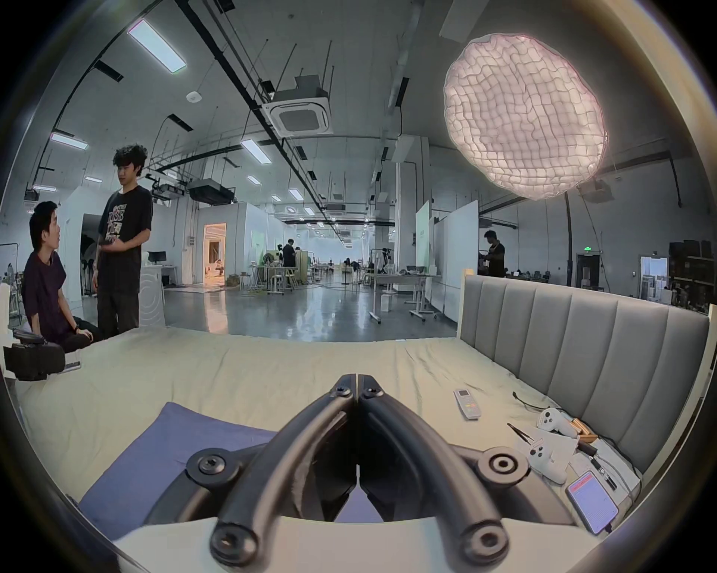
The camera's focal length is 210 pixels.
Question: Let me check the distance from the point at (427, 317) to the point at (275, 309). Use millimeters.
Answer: about 2823 mm

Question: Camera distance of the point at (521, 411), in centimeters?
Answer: about 41.6 cm

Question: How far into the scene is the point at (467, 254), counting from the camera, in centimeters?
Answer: about 266.8 cm

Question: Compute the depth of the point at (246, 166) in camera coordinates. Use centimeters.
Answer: about 598.7 cm

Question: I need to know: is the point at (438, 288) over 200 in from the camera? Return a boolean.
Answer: false

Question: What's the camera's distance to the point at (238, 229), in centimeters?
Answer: about 631.7 cm

